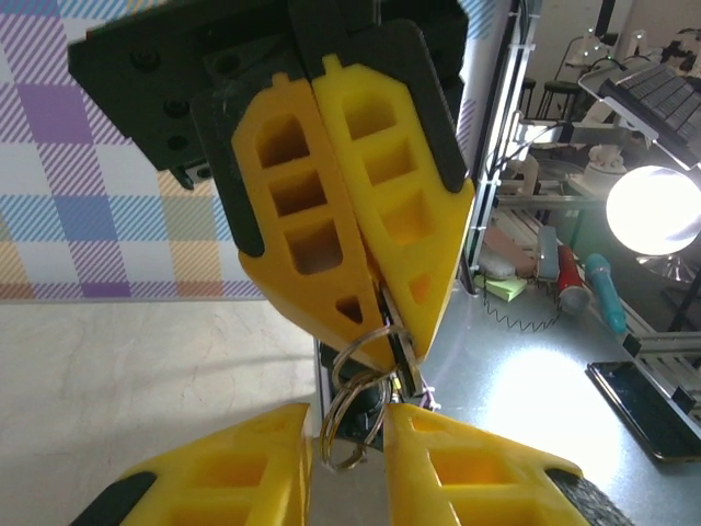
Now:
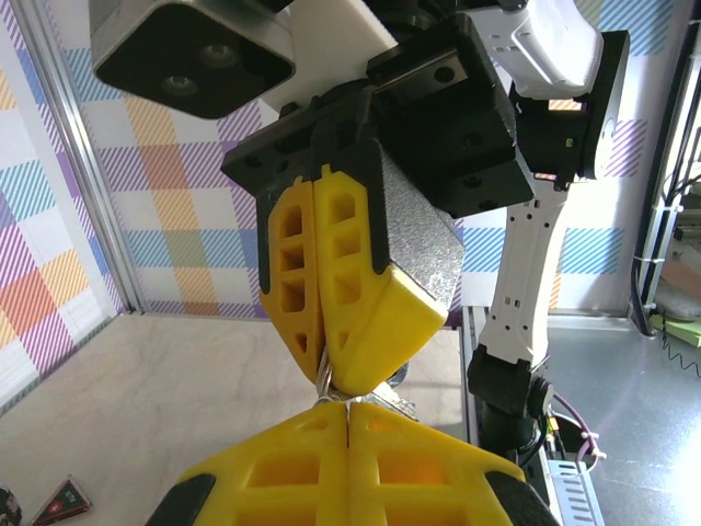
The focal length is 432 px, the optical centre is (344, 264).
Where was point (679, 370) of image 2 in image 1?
[495, 323]
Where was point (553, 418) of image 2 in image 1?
[397, 378]
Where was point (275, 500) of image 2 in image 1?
on the gripper
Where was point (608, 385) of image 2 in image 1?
[442, 341]
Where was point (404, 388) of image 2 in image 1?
[258, 363]
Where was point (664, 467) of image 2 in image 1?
[483, 409]
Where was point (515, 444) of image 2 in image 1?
[366, 408]
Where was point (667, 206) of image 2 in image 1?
[489, 180]
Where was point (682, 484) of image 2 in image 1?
[496, 421]
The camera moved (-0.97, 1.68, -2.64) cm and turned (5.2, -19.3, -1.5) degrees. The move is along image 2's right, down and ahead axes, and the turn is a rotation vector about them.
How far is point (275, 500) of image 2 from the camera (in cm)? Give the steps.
Same point in image 1: it moves with the camera, so can't triangulate
Depth by eye ≈ 5.8 cm
